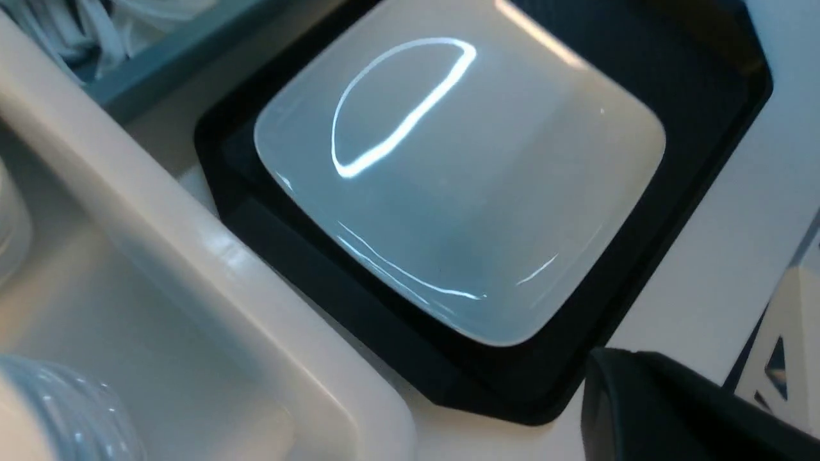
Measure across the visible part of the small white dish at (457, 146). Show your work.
True span ~ 24.8 cm
Opposite edges: (325, 50), (598, 257)
Span in pixels = sqrt((598 - 325)**2 + (257 - 50)**2) = 343 px
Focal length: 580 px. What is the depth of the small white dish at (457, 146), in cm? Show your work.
Distance from the camera = focal length * true span / span in pixels = 580 * 24.8 / 343 = 41.9 cm
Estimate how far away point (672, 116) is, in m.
0.465
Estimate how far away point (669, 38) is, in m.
0.493
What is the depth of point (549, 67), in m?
0.459
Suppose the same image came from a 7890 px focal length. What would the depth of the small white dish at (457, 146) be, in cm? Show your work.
Distance from the camera = focal length * true span / span in pixels = 7890 * 24.8 / 343 = 570.5 cm
